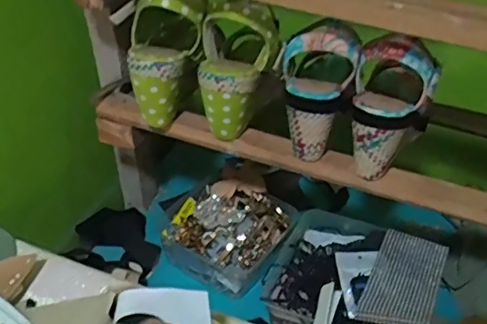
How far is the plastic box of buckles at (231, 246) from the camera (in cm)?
82.2
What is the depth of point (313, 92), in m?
0.548
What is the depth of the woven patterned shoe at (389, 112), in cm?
57.5
